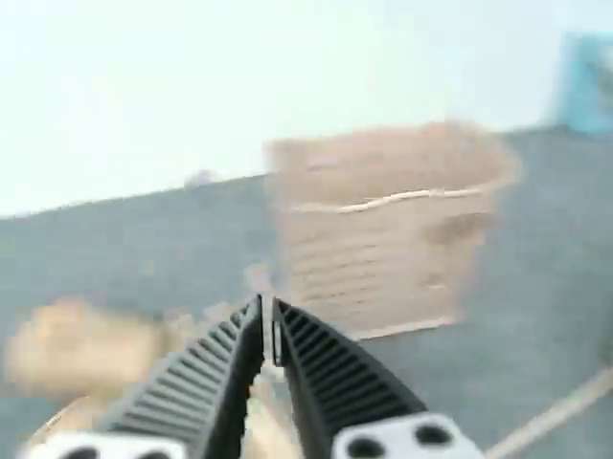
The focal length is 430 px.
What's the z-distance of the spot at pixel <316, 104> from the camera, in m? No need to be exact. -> ~0.56 meters.
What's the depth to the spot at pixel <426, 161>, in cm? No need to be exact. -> ~43 centimeters.
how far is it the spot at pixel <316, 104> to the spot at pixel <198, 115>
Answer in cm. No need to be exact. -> ~15 centimeters.
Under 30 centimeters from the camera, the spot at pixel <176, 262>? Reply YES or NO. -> NO.
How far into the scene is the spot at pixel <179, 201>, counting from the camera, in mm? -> ~536 millimeters.
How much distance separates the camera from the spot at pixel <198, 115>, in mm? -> ~533 millimeters.
